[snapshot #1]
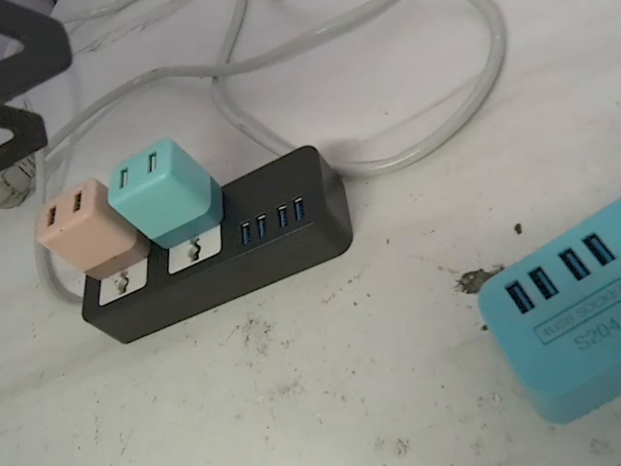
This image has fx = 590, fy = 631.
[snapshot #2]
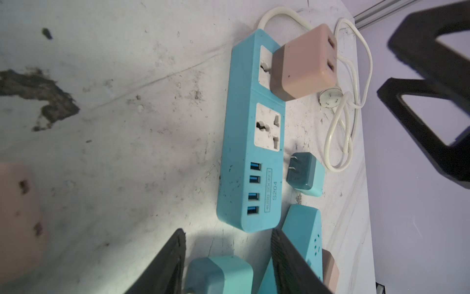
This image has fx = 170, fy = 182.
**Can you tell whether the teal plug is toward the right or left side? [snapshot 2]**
right

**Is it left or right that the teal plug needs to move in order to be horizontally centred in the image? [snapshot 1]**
right

